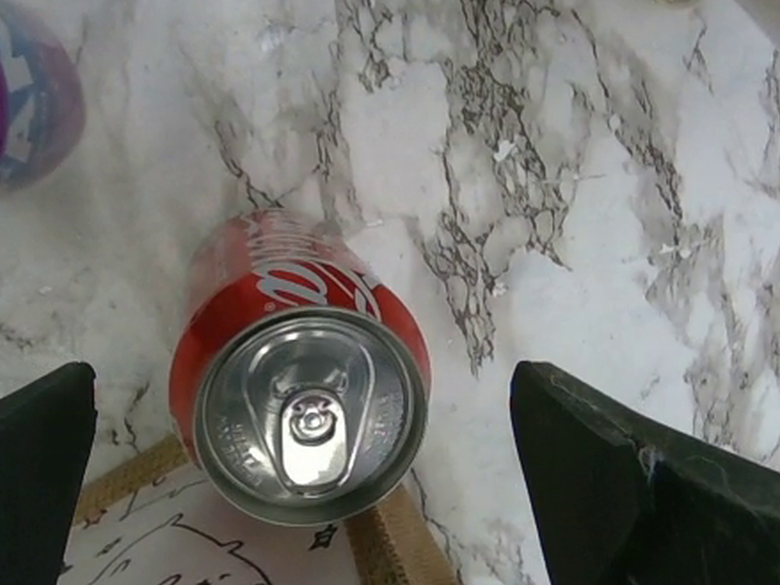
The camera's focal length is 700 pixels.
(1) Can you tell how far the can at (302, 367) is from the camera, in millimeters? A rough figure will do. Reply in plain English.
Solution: Relative to the camera, the can at (302, 367) sits at a depth of 156 millimeters.
